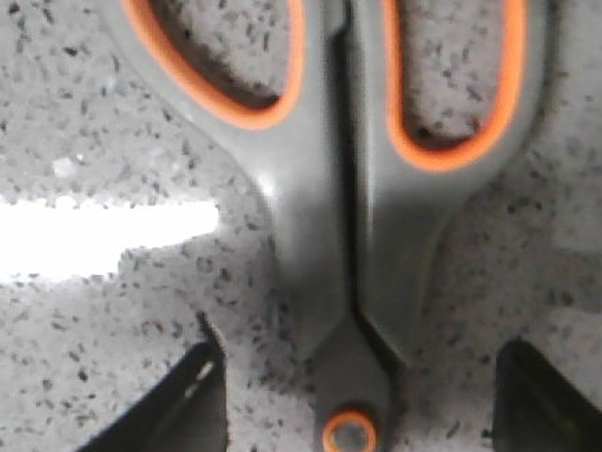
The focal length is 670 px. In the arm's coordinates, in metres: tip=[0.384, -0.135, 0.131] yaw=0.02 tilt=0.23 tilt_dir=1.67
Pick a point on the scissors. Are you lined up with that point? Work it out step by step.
Scissors: pixel (359, 213)
Where the gripper would land: (371, 358)
Error right in the picture ≈ -0.001 m
Error up in the picture ≈ 0.029 m
Picture right, in the arm's axes = (cos(yaw), sin(yaw)) = (cos(0.02), sin(0.02)) = (1.000, 0.020)
Picture up, in the arm's axes = (-sin(yaw), cos(yaw)) = (-0.020, 1.000)
Move = error right × picture right + error up × picture up = -0.001 × (1.000, 0.020) + 0.029 × (-0.020, 1.000) = (-0.002, 0.029) m
New position = tip + move = (0.384, -0.135) + (-0.002, 0.029) = (0.382, -0.106) m
Distance to move = √((-0.002)² + 0.029²) = 0.029 m
Lined up (within 0.02 m)? 0.029 ≥ 0.02, so no
